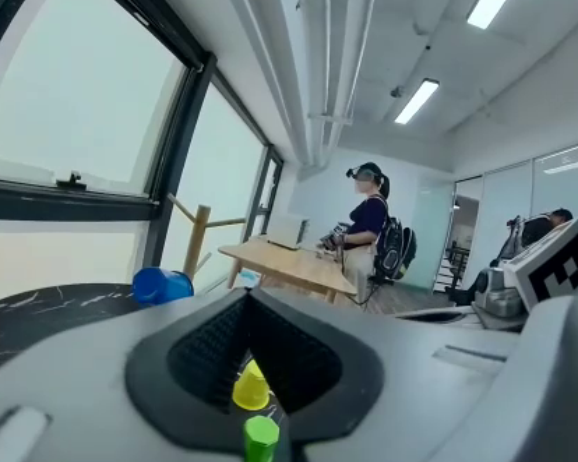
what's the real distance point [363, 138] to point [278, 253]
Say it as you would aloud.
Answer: three hundred seventy-three centimetres
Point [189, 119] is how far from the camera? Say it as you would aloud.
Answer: eighty-six centimetres
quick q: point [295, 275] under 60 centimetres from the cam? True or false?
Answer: false
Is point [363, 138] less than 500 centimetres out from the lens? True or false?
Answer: true
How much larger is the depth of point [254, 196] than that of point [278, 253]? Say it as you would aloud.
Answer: one hundred six centimetres
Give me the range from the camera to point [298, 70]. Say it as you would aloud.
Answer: one hundred twenty-two centimetres
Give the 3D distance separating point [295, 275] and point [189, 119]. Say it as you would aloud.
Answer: ninety-nine centimetres
